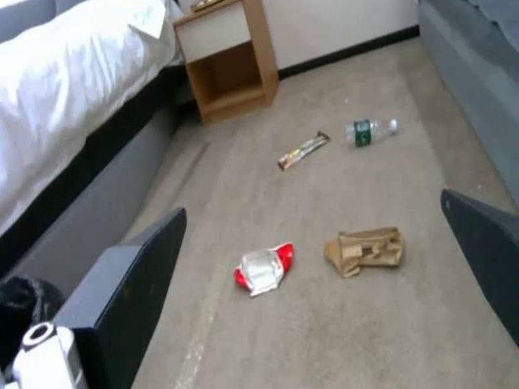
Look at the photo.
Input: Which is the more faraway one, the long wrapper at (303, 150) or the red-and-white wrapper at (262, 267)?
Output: The long wrapper
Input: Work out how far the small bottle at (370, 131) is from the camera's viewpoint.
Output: 42.7 inches
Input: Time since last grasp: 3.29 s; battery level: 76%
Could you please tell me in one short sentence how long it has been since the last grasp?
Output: It has been 3.29 s since the last grasp.
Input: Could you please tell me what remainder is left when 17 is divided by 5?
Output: A remainder of 2
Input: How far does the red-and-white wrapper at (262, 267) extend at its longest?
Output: 5.7 inches
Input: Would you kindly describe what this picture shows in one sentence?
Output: The picture shows a room with a few pieces of litter, including a plastic bottle, wrappers and crumpled brown paper, on the floor near a bed and a wooden nightstand, with dark gripper fingers at the edges.
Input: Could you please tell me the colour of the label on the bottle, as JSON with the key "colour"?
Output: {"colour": "green"}
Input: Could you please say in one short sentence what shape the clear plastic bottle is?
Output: The bottle is roughly cylindrical.
